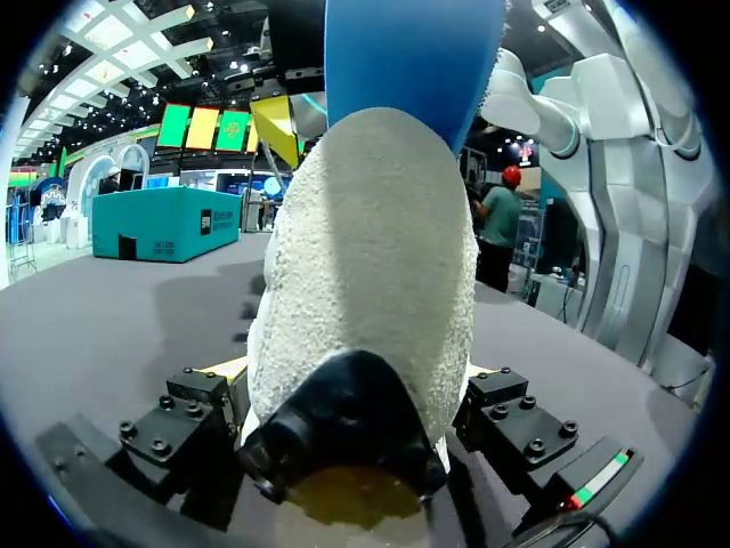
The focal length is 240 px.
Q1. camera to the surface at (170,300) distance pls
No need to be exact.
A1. Roughly 0.21 metres.

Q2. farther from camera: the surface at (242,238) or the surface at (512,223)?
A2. The surface at (512,223) is further.

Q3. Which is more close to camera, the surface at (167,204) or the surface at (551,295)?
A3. That would be the surface at (167,204).

